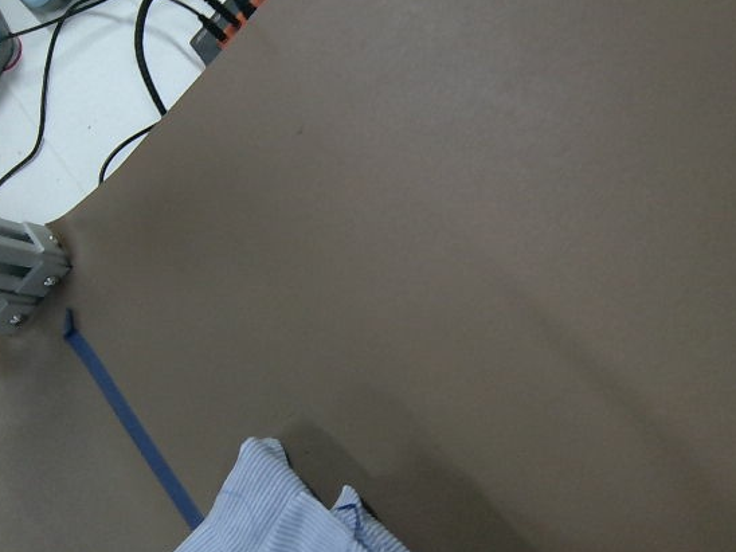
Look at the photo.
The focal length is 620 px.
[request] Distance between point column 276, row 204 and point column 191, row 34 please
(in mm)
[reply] 254mm
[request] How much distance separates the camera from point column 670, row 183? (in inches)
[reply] 11.1in
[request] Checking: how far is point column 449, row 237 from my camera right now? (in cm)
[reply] 31.5cm
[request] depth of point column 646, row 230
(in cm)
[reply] 28.2cm
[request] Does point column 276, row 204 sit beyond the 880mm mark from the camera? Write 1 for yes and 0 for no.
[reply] 0
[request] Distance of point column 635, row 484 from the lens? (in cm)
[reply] 26.6cm
